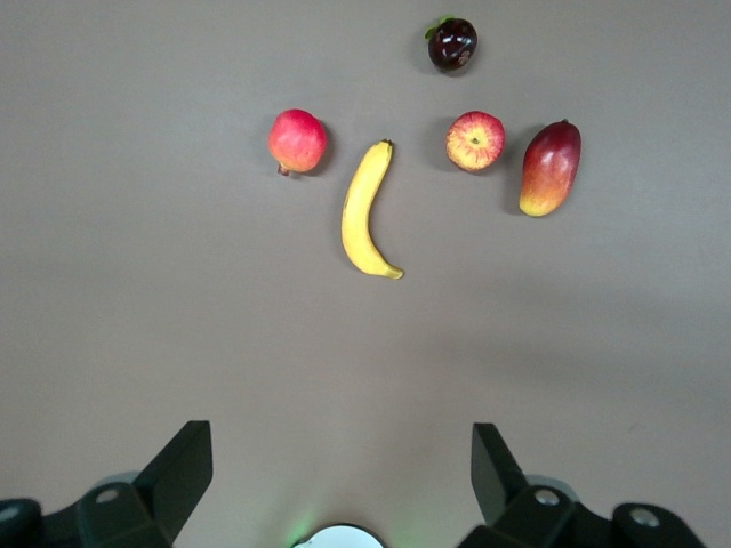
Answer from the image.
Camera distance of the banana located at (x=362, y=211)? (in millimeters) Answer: Relative to the camera, the banana located at (x=362, y=211) sits at a depth of 603 mm.
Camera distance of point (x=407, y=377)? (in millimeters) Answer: Relative to the camera, point (x=407, y=377) sits at a depth of 673 mm.
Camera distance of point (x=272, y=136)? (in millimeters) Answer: Relative to the camera, point (x=272, y=136) sits at a depth of 573 mm.
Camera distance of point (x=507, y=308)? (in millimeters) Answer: Relative to the camera, point (x=507, y=308) sits at a depth of 639 mm.
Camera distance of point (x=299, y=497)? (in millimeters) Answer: Relative to the camera, point (x=299, y=497) sits at a depth of 726 mm.
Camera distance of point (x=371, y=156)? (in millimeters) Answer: Relative to the camera, point (x=371, y=156) sits at a depth of 590 mm.
